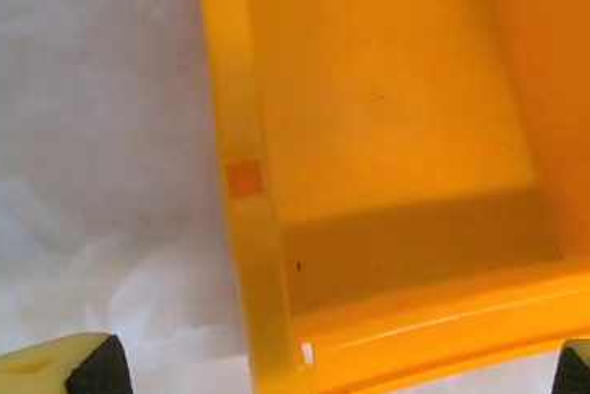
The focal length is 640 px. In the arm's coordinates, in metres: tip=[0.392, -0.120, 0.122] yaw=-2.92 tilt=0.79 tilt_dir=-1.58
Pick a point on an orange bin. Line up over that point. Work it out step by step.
Orange bin: at (498, 149)
Going straight down, the gripper lands at: (284, 356)
Offset right in the picture ≈ 0.081 m
Offset up in the picture ≈ 0.067 m
Picture right, in the arm's axes = (cos(yaw), sin(yaw)) = (cos(-2.92), sin(-2.92)) = (-0.976, -0.220)
Picture up, in the arm's axes = (-sin(yaw), cos(yaw)) = (0.220, -0.976)
Move = offset right × picture right + offset up × picture up = 0.081 × (-0.976, -0.220) + 0.067 × (0.220, -0.976) = (-0.064, -0.083) m
Goal = tip + move = (0.392, -0.120) + (-0.064, -0.083) = (0.328, -0.203) m
Distance to move = √((-0.064)² + (-0.083)²) = 0.105 m
Lined up before the move (within 0.02 m)? 0.105 ≥ 0.02, so no
